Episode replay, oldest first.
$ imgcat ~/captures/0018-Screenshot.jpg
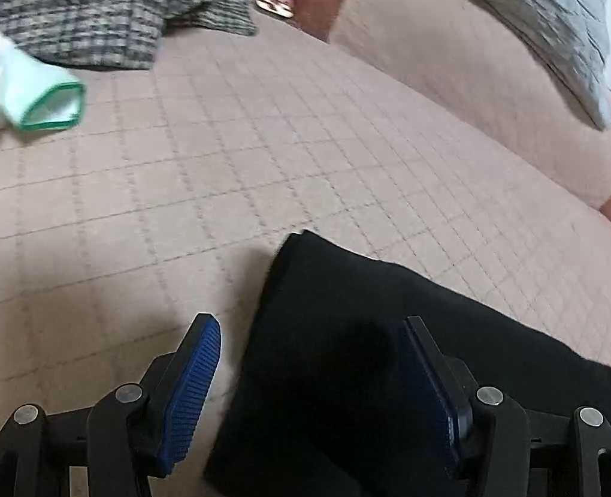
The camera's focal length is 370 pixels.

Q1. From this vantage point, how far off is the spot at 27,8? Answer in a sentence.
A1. Measured from the camera, the spot at 27,8 is 19 cm away.

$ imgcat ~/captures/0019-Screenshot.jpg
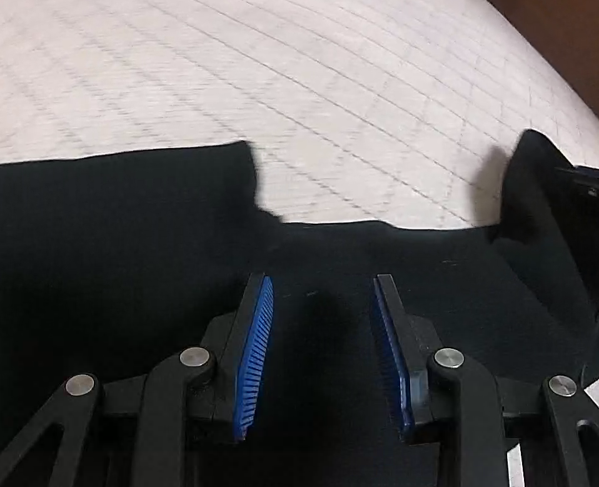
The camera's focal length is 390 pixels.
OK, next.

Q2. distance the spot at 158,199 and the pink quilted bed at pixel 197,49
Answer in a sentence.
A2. As the crow flies, the spot at 158,199 to the pink quilted bed at pixel 197,49 is 16 cm.

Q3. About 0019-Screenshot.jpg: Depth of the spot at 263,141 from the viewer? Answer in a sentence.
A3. The spot at 263,141 appears at a camera distance of 22 cm.

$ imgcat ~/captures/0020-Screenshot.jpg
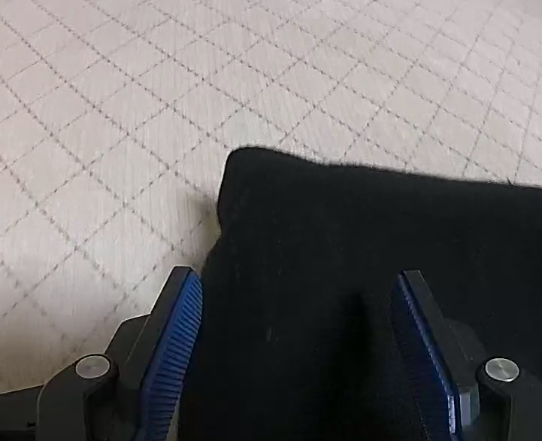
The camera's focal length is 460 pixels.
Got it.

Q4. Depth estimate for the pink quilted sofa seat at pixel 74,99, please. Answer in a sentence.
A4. The z-distance from the camera to the pink quilted sofa seat at pixel 74,99 is 26 cm.

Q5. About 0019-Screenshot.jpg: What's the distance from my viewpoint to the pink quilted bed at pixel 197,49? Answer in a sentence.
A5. The camera is separated from the pink quilted bed at pixel 197,49 by 25 cm.

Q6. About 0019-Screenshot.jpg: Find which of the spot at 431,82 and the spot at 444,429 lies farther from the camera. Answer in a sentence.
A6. Of the spot at 431,82 and the spot at 444,429, the one farther from the camera is the spot at 431,82.

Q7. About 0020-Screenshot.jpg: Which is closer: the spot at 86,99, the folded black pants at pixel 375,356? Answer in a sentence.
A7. Of the two, the spot at 86,99 and the folded black pants at pixel 375,356, the one nearest the camera is the folded black pants at pixel 375,356.

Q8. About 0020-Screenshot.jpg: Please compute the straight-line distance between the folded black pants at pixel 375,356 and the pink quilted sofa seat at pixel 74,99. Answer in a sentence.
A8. The actual distance between the folded black pants at pixel 375,356 and the pink quilted sofa seat at pixel 74,99 is close to 23 cm.

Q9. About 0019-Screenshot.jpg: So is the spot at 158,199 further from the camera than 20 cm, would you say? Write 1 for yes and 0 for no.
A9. 0

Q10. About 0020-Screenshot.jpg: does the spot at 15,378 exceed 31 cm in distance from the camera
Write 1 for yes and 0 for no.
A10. 0

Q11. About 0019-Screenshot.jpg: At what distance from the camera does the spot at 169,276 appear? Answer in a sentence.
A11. The depth at the spot at 169,276 is 13 cm.

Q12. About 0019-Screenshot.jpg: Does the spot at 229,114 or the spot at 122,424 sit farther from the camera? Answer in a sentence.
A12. As for the spot at 229,114 and the spot at 122,424, the farther away is the spot at 229,114.

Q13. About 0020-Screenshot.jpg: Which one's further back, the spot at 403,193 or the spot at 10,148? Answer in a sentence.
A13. Of the spot at 403,193 and the spot at 10,148, the one with the larger depth is the spot at 10,148.

